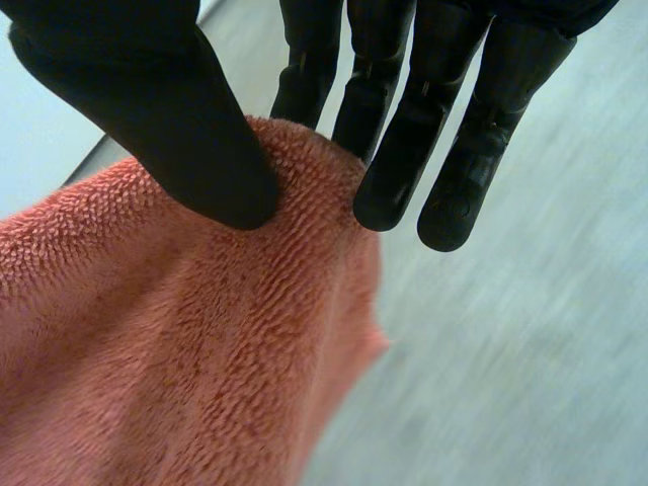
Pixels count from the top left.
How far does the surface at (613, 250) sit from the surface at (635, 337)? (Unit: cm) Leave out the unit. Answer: 11.0
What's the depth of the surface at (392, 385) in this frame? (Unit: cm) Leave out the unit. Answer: 50.6
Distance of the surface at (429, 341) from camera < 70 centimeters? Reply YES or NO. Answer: YES.
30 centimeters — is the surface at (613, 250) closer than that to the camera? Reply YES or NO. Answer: NO.
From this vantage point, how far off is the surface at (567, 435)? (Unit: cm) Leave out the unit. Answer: 44.1
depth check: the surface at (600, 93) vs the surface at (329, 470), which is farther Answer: surface at (600, 93)
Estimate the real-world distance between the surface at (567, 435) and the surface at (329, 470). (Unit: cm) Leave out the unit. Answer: 27.6
